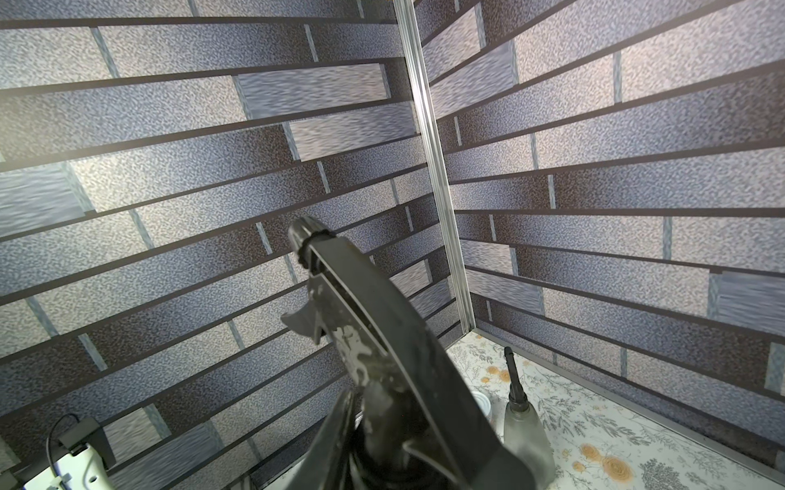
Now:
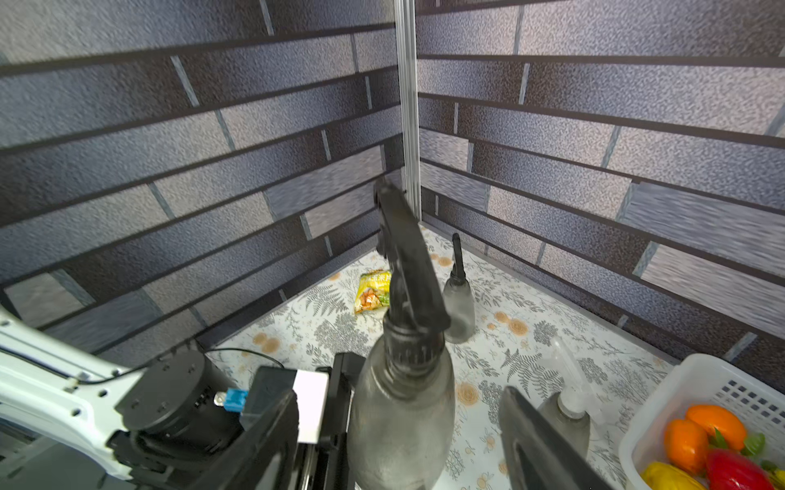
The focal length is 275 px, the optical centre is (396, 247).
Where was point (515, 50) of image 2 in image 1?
[536, 166]
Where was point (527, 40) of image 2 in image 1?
[544, 157]
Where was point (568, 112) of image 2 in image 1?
[605, 210]
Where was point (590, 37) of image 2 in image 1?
[605, 145]
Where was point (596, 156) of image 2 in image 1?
[653, 248]
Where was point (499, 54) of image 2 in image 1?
[521, 171]
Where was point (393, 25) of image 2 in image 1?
[425, 164]
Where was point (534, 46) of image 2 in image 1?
[552, 161]
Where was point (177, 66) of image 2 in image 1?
[259, 228]
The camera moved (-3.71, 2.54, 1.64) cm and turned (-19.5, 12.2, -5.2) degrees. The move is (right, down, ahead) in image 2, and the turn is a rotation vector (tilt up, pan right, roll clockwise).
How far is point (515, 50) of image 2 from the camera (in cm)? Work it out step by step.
Match in image 1: (536, 166)
Lens distortion: small, but non-square pixels can throw off triangulation
Depth by eye ≈ 55.2 cm
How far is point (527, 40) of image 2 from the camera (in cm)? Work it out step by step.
Match in image 1: (544, 157)
Lens distortion: small, but non-square pixels can throw off triangulation
Depth by eye ≈ 53.2 cm
